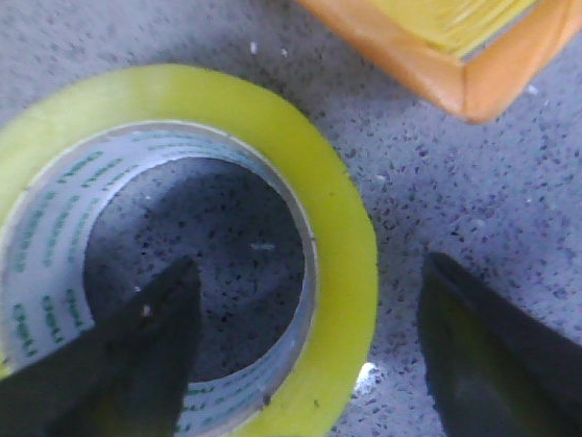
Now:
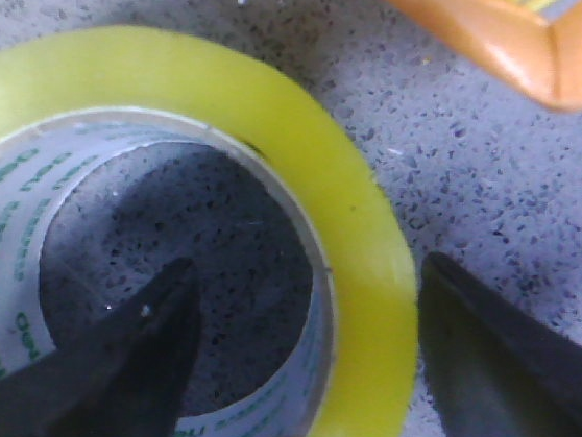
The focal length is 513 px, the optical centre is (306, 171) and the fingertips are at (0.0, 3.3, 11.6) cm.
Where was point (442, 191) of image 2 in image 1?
[410, 199]
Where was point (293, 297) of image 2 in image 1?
[289, 283]
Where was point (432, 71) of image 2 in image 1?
[401, 105]
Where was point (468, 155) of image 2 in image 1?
[431, 171]
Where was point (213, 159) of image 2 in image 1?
[227, 171]
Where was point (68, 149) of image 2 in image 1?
[120, 155]
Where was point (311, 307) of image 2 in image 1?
[302, 292]
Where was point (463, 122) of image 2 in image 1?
[426, 145]
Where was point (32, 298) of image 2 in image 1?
[78, 280]
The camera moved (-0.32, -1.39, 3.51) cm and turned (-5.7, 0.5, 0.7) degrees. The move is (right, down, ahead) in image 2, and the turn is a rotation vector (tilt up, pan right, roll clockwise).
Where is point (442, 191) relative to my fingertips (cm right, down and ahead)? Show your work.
Same point in image 1: (410, 199)
Lens distortion: small
With the camera's turn undone = (410, 199) rotated by (5.7, -0.5, -0.7) degrees = (405, 147)
Disparity in y = 147 − 191 = -44 px
Pixels from centre = 147 − 171 = -24 px
Depth = (focal length × move down − pixels from centre × move ahead) / disparity = (513 × (-1.39) − (-24) × 3.51) / (-44) = (-713.07 − (-84.24)) / (-44) = -628.83 / (-44) = 14.3 cm
Right of the camera = (x − centre x) × depth / focal length = (442 − 306) × 14.3 / 513 = 3.8 cm
Down from the camera = (y − centre y) × depth / focal length = (191 − 171) × 14.3 / 513 = 0.6 cm
Offset = (right, down, depth) − fingertips = (3.8, 0.6, 14.3) − (0.0, 3.3, 11.6) = (3.8, -2.7, 2.7) cm
Would the fingertips close on that exact spot? no
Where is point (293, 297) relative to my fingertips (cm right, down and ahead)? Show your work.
Same point in image 1: (289, 283)
Lens distortion: small
With the camera's turn undone = (289, 283) rotated by (5.7, -0.5, -0.7) degrees = (286, 231)
Disparity in y = 231 − 297 = -66 px
Pixels from centre = 231 − 171 = 60 px
Depth = (focal length × move down − pixels from centre × move ahead) / disparity = (513 × (-1.39) − 60 × 3.51) / (-66) = (-713.07 − 210.6) / (-66) = -923.67 / (-66) = 14.0 cm
Right of the camera = (x − centre x) × depth / focal length = (293 − 306) × 14.0 / 513 = -0.4 cm
Down from the camera = (y − centre y) × depth / focal length = (297 − 171) × 14.0 / 513 = 3.4 cm
Offset = (right, down, depth) − fingertips = (-0.4, 3.4, 14.0) − (0.0, 3.3, 11.6) = (-0.4, 0.1, 2.4) cm
Would the fingertips close on that exact spot? no
